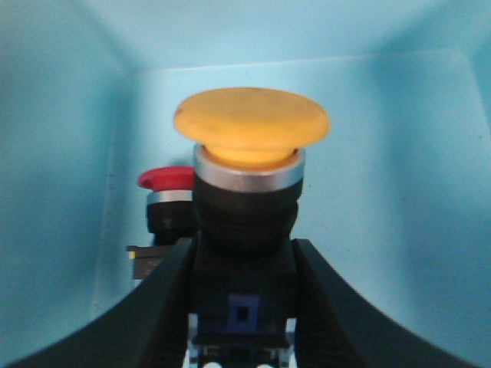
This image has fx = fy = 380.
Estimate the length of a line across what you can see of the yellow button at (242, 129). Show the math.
Real size ≈ 3.7 cm
Edge pixels: (176, 129), (329, 129)
Size in the image = 329 - 176 = 153 px
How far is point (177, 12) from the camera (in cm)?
21.3
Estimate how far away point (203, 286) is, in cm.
9.4
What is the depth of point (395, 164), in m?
0.22
